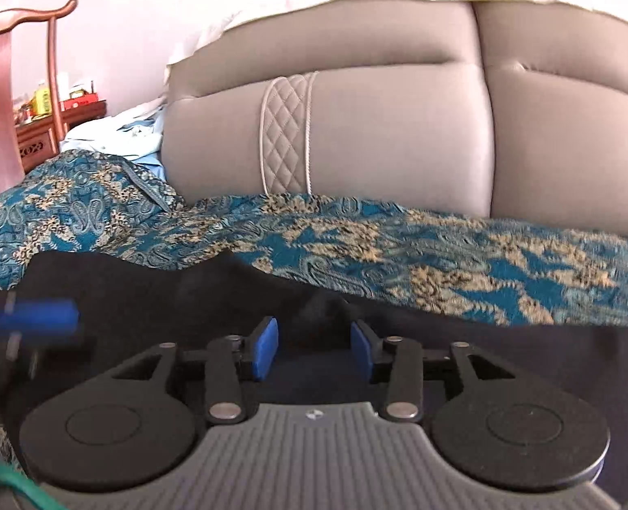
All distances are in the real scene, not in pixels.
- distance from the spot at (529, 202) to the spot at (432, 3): 15 in
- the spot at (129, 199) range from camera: 21 in
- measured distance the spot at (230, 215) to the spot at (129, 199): 10 in
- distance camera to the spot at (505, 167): 15 in
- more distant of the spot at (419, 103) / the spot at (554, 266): the spot at (419, 103)
